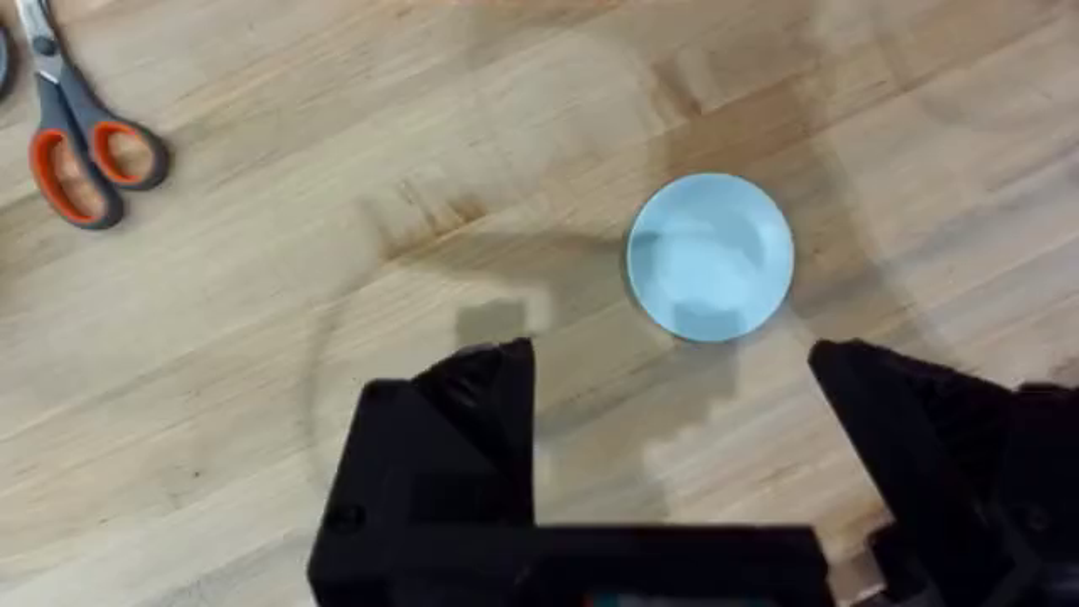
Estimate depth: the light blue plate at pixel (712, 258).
Roughly 42.2 cm.
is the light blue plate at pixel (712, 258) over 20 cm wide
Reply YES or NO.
NO
